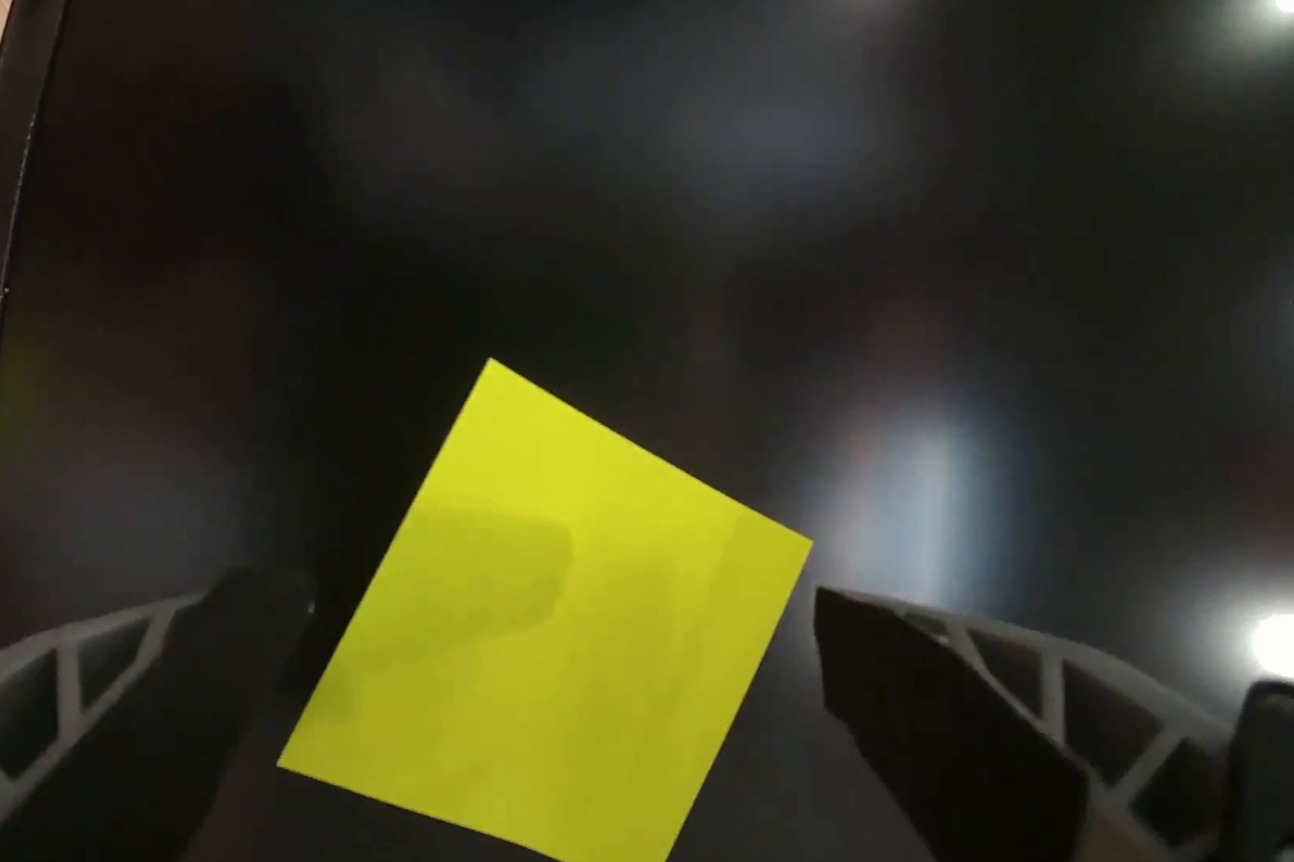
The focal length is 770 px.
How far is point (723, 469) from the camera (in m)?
0.153
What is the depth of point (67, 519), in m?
0.140
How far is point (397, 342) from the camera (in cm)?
15.1
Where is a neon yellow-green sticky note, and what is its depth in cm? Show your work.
Pixel: (548, 628)
Endpoints: (464, 827), (651, 453)
Apparent size = sqrt((651 - 464)**2 + (827 - 453)**2) = 418 px
Physical size ~ 7.9 cm
Depth = focal length * physical size / apparent size = 770 * 7.9 / 418 = 14.6 cm
